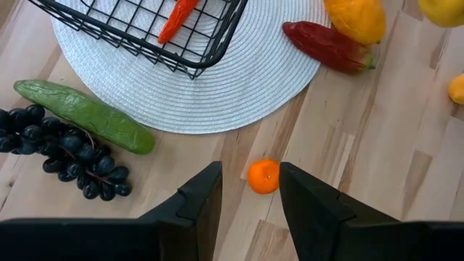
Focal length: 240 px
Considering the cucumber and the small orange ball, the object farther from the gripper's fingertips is the cucumber.
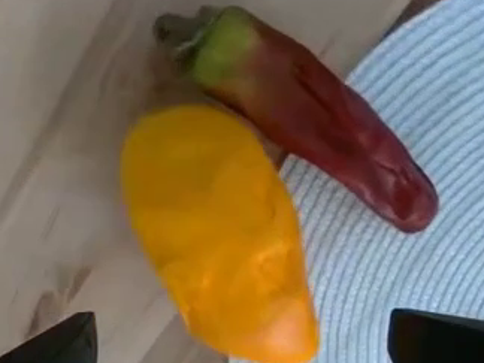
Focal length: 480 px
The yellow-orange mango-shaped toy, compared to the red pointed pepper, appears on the left side in the image.
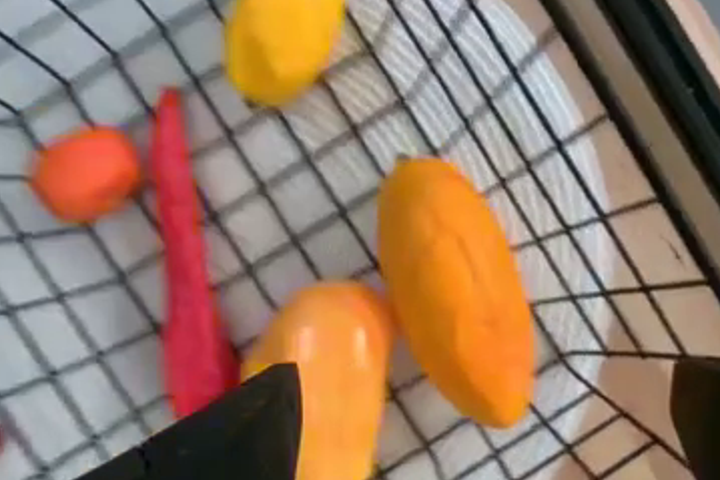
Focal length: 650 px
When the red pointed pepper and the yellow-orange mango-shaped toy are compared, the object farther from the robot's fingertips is the red pointed pepper.
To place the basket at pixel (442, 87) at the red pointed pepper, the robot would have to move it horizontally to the left in the image.
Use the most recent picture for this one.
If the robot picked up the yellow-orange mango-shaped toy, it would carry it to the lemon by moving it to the left in the frame.
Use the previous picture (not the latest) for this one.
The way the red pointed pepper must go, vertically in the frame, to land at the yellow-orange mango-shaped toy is down.
